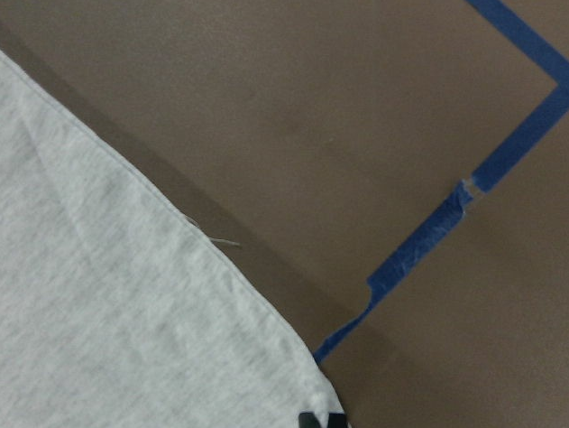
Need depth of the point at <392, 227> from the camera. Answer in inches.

Close to 6.9 in.

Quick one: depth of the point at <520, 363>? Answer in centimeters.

Roughly 16.7 cm.

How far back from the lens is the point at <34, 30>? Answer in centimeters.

Roughly 19.1 cm.

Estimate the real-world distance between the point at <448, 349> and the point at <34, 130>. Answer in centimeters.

Best guess: 20.0 cm.

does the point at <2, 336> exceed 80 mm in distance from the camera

yes

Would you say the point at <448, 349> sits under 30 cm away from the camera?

yes

